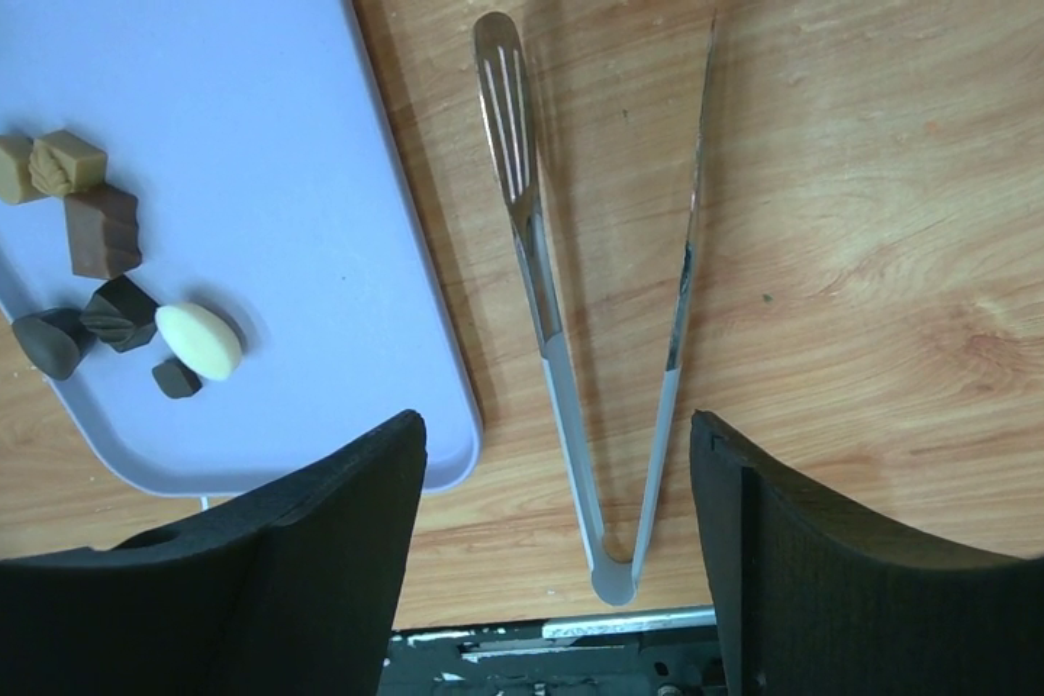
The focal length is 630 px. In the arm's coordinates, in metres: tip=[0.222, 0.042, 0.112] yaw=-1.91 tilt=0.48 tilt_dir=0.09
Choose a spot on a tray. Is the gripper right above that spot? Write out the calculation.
Tray: pixel (218, 90)
Where the gripper would land: (621, 287)
Offset right in the image ≈ -0.152 m
Offset up in the image ≈ 0.070 m
Image right, in the arm's axes = (cos(yaw), sin(yaw)) = (cos(-1.91), sin(-1.91)) = (-0.333, -0.943)
Image up, in the arm's axes = (-sin(yaw), cos(yaw)) = (0.943, -0.333)
Move = offset right * image right + offset up * image up = -0.152 * (-0.333, -0.943) + 0.070 * (0.943, -0.333) = (0.117, 0.120) m
New position = tip + move = (0.222, 0.042) + (0.117, 0.120) = (0.339, 0.162) m
Distance to move = sqrt(0.117^2 + 0.120^2) = 0.168 m
Lined up (within 0.02 m)? 0.168 >= 0.02, so no
